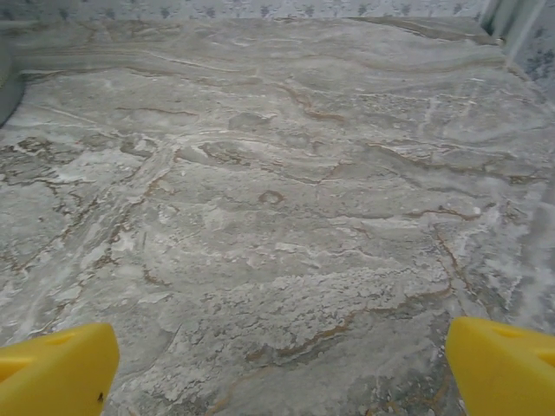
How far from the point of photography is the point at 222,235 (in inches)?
7.49

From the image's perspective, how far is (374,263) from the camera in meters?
0.179

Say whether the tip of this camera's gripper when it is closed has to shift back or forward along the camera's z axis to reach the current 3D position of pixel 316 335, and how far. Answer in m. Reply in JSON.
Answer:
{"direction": "forward", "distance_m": 0.062}

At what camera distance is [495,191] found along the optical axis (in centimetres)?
21.2

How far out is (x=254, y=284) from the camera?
0.562 feet

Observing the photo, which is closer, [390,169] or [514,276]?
[514,276]

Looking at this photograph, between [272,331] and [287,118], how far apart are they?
6.36 inches

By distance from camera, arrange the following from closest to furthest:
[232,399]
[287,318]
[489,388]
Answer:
[489,388], [232,399], [287,318]

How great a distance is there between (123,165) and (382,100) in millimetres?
203

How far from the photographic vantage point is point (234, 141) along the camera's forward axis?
240mm

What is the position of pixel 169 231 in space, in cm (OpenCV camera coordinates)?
(-6.2, 1.3, 19.1)

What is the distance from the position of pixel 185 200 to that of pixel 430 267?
0.473 feet

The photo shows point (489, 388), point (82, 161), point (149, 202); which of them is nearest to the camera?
point (489, 388)

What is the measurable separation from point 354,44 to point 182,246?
270 mm

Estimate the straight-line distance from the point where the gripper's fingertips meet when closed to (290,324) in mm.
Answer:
68

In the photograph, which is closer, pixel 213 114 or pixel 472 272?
pixel 472 272

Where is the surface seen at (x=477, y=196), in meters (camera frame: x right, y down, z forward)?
(0.124, -0.008, 0.209)

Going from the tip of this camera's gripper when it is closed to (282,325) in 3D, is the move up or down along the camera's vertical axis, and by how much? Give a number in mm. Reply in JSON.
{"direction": "down", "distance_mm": 19}

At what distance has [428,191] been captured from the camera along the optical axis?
21.2 centimetres

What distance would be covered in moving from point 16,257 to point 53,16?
13.37 inches

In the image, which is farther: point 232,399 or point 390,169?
point 390,169

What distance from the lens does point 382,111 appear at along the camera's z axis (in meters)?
0.265

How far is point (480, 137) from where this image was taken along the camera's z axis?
24.5cm

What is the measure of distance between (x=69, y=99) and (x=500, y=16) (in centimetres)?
46.8

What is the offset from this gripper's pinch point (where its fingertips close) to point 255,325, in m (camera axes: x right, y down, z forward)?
(-0.012, 0.019, 0.065)

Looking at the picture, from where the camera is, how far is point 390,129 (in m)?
0.250

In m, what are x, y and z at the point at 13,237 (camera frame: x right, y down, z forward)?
(-0.149, 0.016, 0.189)
